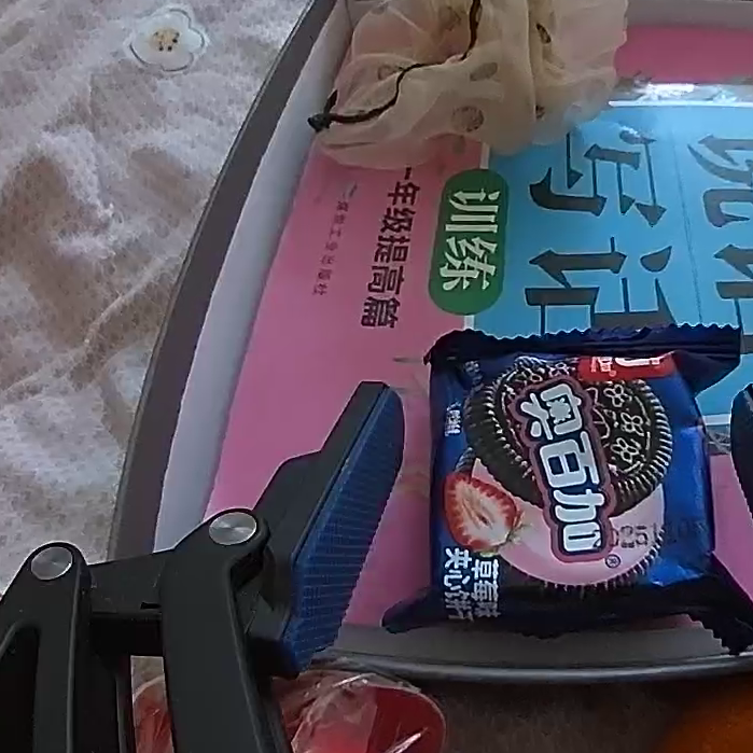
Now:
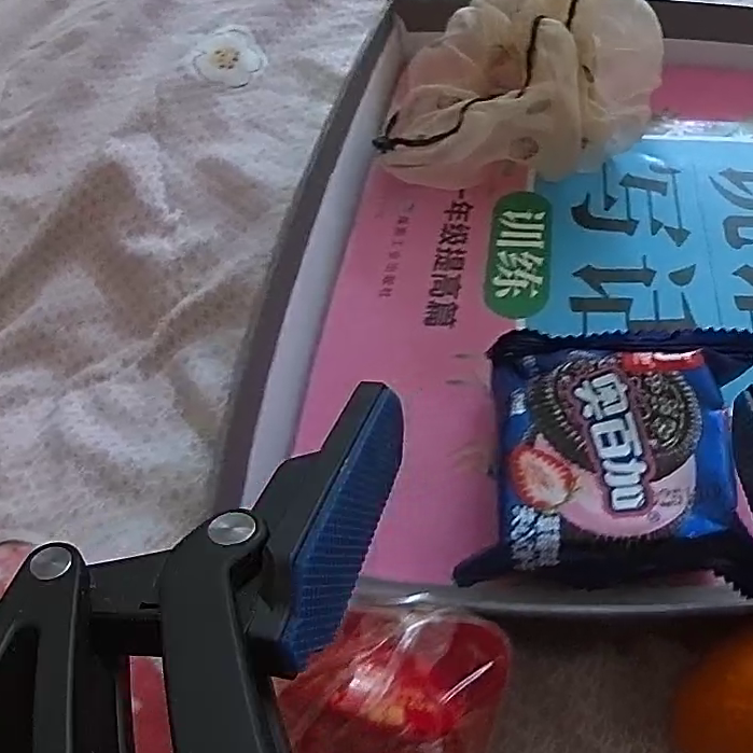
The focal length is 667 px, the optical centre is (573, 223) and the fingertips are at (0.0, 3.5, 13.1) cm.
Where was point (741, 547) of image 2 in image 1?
[721, 592]
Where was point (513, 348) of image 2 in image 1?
[455, 351]
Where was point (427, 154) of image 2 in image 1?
[364, 131]
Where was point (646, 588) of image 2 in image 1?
[609, 636]
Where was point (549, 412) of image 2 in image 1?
[490, 431]
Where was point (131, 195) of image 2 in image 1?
[63, 191]
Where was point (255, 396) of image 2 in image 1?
[169, 414]
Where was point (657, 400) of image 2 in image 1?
[618, 415]
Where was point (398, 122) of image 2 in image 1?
[338, 97]
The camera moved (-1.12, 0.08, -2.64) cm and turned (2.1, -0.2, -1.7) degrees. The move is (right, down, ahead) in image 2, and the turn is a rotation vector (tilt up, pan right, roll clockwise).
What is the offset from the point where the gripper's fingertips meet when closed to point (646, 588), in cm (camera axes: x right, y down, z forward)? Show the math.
Same point in image 1: (609, 636)
Lens distortion: too large to triangulate
Depth: about 12.3 cm
Right of the camera: about 1.5 cm
Down from the camera: about 7.6 cm
From the fingertips = (right, down, depth) - fingertips = (1.5, 7.6, 12.3) - (0.0, 3.5, 13.1) = (1.5, 4.1, -0.8) cm
Between the fingers? no
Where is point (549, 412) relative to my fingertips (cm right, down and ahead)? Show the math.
Same point in image 1: (490, 431)
Lens distortion: small
With the camera's turn undone = (490, 431) rotated by (-2.1, 0.2, 1.7) degrees = (485, 455)
Disparity in x = 485 - 549 = -64 px
Pixels from centre = 485 - 573 = -88 px
Depth = (focal length * move right - pixels from centre * move ahead) / disparity = (667 * (-1.12) - (-88) * (-2.64)) / (-64) = (-747.04 - 232.32) / (-64) = -979.36 / (-64) = 15.3 cm
Right of the camera: about -0.6 cm
Down from the camera: about 4.5 cm
From the fingertips = (right, down, depth) - fingertips = (-0.6, 4.5, 15.3) - (0.0, 3.5, 13.1) = (-0.6, 1.0, 2.2) cm
Between the fingers? no
